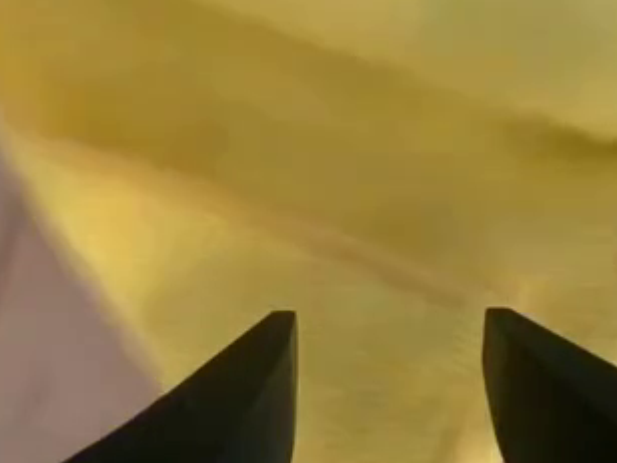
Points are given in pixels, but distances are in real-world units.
The distance from the spot at 319,143 to the spot at 459,193 is 1.3 in.
The distance from the spot at 69,189 to the spot at 595,123 is 4.8 in.
The distance from the spot at 141,21 to the spot at 315,427 is 4.1 in.
Seen from the camera, the spot at 71,221 lies at a depth of 6.4 in.
The z-distance from the camera to the spot at 141,21 is 6.1 in.
Comparing how far the spot at 69,189 and the spot at 595,123 are from the camera, the farther is the spot at 69,189.
The estimated depth of the spot at 315,427 from the camera is 5.8 in.
Measured from the camera, the spot at 459,193 is 5.5 in away.
